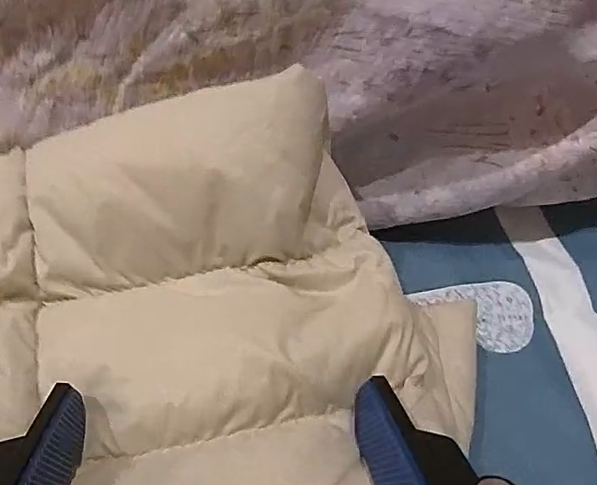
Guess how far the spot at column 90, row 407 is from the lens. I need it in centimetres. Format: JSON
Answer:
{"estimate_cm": 11.5}
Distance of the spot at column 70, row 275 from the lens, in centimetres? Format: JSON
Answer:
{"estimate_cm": 13.5}
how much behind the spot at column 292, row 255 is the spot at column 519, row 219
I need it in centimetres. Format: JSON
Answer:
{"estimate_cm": 8.8}
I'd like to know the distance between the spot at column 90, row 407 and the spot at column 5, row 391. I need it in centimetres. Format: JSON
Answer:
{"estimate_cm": 2.4}
